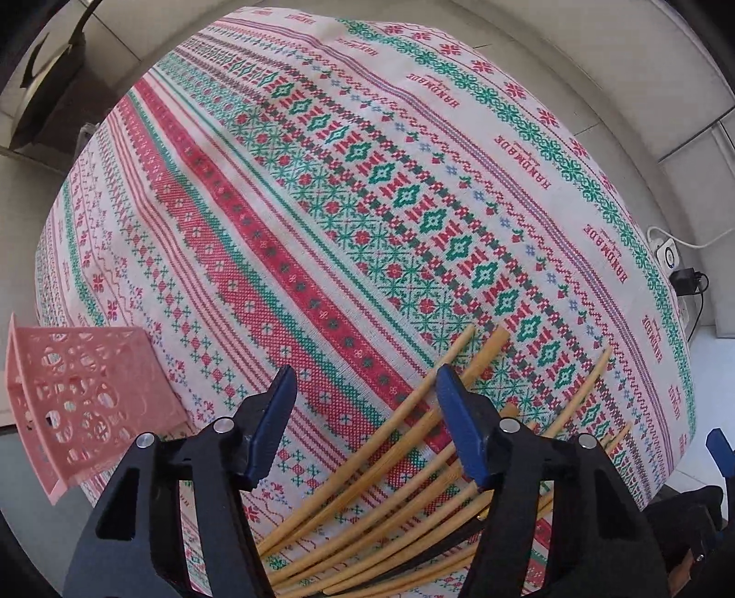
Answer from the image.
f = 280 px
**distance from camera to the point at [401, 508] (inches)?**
approximately 4.6 inches

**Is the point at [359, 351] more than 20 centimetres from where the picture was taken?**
no

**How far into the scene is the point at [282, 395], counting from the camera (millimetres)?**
approximately 97 millimetres

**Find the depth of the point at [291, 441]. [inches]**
approximately 5.1 inches

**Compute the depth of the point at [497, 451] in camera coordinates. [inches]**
approximately 2.7 inches

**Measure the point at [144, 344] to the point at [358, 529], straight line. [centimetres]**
approximately 16.7 centimetres

